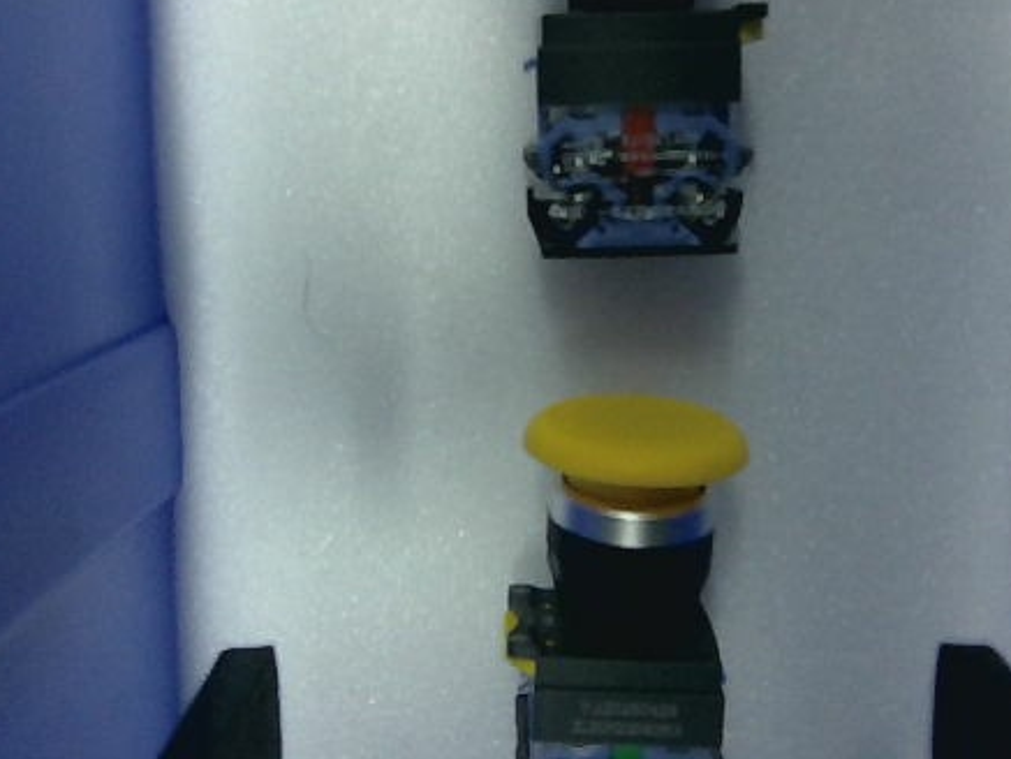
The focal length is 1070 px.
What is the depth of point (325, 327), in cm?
21.0
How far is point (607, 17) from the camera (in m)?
0.172
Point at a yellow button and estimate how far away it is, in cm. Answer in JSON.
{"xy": [637, 440], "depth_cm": 19.0}
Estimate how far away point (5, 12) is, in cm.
15.4
